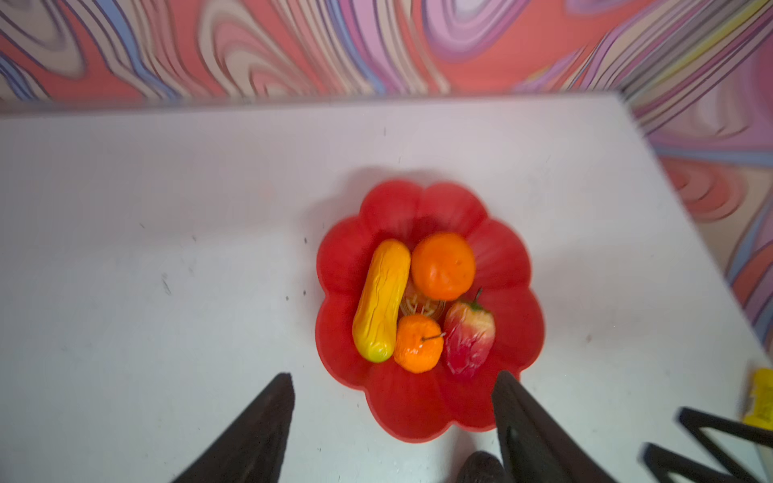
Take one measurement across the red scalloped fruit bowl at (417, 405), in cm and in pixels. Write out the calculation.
Physical size ≈ 24.8 cm
Opposite edges: (351, 387), (512, 230)
Size in pixels = √((512 − 351)² + (387 − 230)²) = 225 px
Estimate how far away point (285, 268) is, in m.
0.31
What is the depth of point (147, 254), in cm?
28.3
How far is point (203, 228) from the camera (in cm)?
30.3
